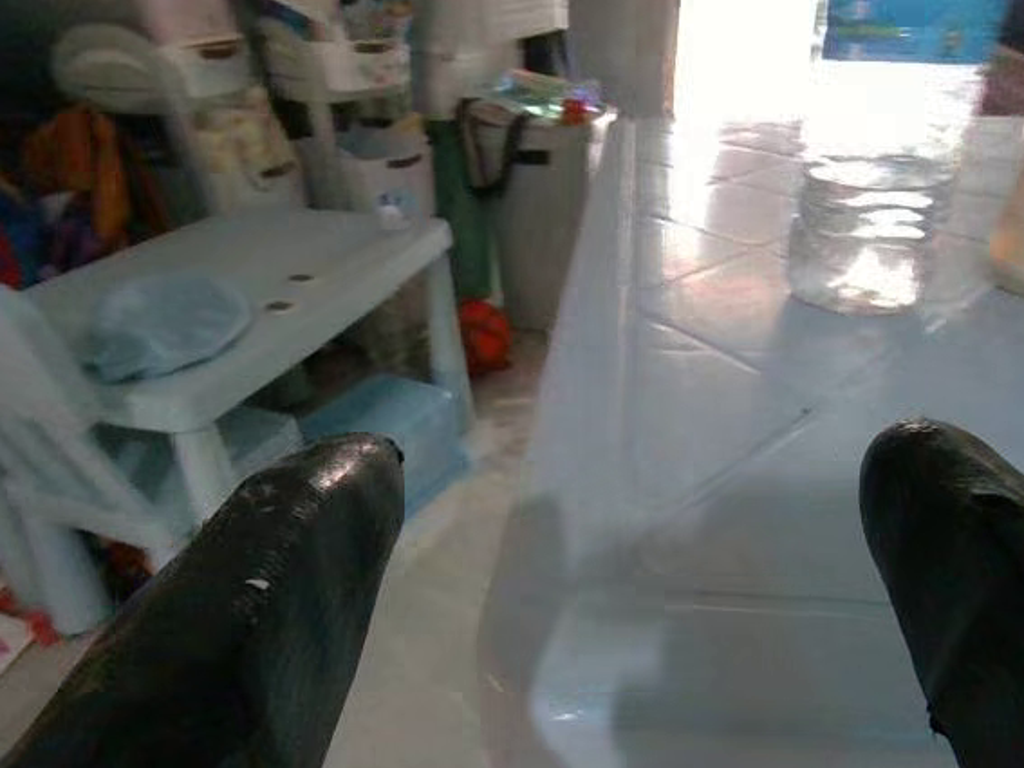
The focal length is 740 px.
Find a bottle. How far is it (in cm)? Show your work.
Position in the image: (896, 87)
Endpoints: (802, 137), (957, 160)
Size in pixels = √((957 - 802)² + (160 - 137)²) = 157 px
True size ≈ 5.9 cm
Depth = focal length · true size / size in pixels = 740 · 5.9 / 157 = 27.8 cm
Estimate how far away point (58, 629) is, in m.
1.03
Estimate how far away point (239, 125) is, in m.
1.37
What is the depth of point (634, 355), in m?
0.28
